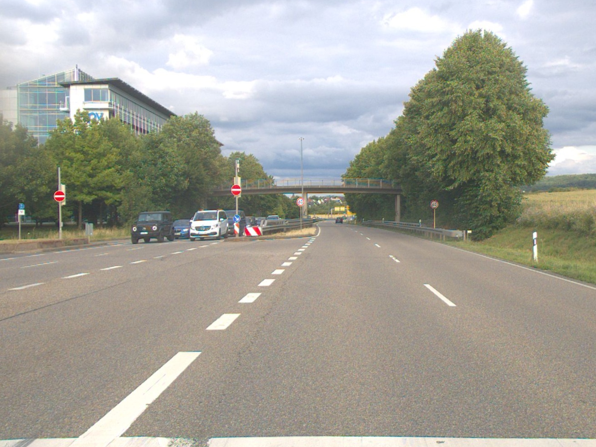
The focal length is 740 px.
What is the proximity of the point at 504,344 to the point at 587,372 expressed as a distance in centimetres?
165

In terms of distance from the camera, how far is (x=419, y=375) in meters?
7.07

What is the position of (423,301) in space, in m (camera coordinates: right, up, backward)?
(2.25, -1.33, -13.00)

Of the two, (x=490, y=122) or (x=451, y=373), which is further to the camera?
(x=490, y=122)

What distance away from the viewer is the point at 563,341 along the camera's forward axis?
884 centimetres

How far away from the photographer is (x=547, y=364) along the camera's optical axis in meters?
7.46

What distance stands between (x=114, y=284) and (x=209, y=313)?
19.1ft

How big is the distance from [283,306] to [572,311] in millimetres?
4741

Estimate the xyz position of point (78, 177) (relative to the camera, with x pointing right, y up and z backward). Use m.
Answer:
(-22.36, 4.52, -77.15)

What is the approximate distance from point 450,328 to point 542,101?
137 ft

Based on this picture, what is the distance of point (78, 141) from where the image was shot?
78.3 m

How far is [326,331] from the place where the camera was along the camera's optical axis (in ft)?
31.7

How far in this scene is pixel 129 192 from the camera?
251ft

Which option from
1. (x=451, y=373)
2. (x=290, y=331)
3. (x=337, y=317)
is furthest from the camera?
(x=337, y=317)

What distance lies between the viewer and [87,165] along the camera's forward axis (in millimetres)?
78595

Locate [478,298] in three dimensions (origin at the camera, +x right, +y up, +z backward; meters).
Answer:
(3.40, -1.35, -13.68)

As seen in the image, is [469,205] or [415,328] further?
[469,205]

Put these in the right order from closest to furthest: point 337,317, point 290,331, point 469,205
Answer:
point 290,331
point 337,317
point 469,205

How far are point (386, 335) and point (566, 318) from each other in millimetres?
3355

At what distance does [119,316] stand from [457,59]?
130 ft

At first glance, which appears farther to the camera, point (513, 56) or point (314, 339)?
point (513, 56)

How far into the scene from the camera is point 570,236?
32.5m

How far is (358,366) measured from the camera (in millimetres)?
7538
